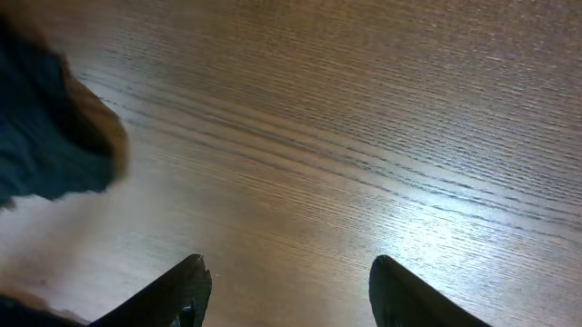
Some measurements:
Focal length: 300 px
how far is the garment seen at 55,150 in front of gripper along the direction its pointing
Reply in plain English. Approximately 144 millimetres.
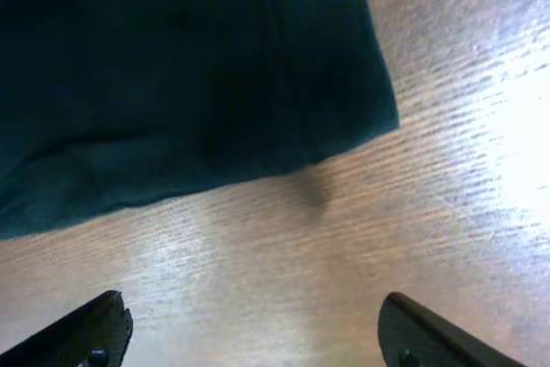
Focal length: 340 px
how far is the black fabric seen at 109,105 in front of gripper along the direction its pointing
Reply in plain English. Approximately 38 millimetres.
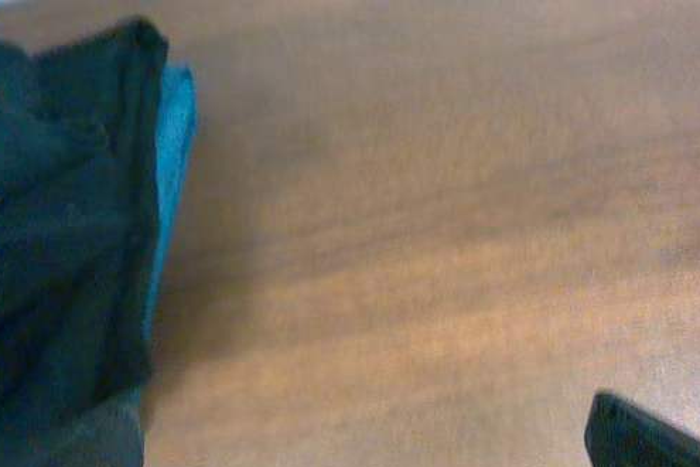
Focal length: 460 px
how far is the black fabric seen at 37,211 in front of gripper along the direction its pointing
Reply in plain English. Approximately 126 millimetres.
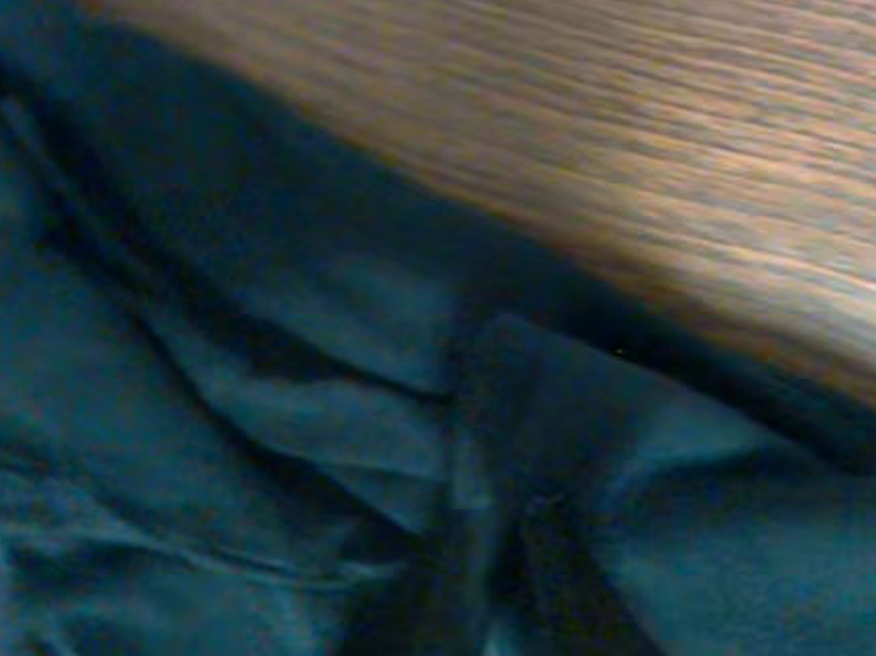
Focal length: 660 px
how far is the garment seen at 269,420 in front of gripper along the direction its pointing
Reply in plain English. Approximately 46 millimetres.
